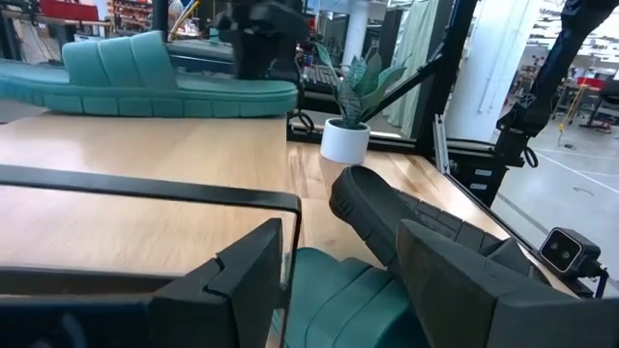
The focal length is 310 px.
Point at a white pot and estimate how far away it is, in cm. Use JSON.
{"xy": [344, 141], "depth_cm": 65.6}
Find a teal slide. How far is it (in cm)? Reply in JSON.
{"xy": [132, 93], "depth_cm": 27.1}
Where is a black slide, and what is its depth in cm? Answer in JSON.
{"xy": [370, 206], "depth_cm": 25.3}
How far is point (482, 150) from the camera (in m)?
0.817
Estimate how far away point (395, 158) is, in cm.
74.4
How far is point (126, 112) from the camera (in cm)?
27.5
